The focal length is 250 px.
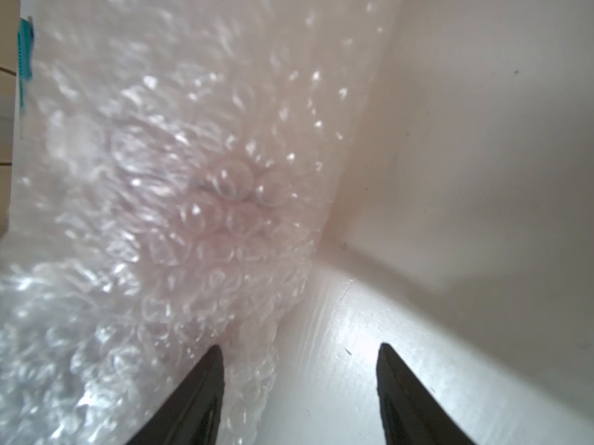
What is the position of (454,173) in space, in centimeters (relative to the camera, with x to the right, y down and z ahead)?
(6.6, -1.9, 10.6)

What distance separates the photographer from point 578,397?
93 mm

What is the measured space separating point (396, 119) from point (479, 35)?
40mm

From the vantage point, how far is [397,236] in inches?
4.66

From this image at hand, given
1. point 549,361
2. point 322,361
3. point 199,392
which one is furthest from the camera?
point 322,361

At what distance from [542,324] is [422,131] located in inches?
3.31

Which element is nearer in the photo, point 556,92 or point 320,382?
point 556,92

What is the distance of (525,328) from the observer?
9.9 centimetres

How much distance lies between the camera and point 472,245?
0.105 metres

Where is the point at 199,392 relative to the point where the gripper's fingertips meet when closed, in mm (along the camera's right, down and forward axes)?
(-28, -3, -22)

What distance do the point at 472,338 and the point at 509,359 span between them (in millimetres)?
14

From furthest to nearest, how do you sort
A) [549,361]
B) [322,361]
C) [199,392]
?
[322,361]
[549,361]
[199,392]

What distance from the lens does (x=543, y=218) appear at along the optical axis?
9.4 centimetres

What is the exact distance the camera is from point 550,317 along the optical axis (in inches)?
3.75

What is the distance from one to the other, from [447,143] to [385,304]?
0.073 m

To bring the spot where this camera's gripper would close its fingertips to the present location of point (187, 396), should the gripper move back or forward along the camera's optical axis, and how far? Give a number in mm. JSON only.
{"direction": "back", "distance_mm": 26}

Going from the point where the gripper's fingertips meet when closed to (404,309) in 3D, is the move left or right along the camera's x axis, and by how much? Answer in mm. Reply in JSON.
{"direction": "right", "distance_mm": 51}

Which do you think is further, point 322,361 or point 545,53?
point 322,361

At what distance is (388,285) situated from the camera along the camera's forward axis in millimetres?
122

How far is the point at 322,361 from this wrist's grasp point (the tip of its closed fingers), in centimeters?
5.2

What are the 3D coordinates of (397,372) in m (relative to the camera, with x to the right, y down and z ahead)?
(0.032, 0.044, 0.080)

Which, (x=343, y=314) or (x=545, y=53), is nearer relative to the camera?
(x=545, y=53)

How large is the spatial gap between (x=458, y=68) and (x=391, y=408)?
12.2cm

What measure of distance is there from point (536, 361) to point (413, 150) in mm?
91

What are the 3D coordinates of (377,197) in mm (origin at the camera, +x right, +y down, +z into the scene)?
(39, -11, 121)

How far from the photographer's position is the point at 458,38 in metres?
0.101

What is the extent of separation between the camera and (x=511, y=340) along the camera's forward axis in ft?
0.331
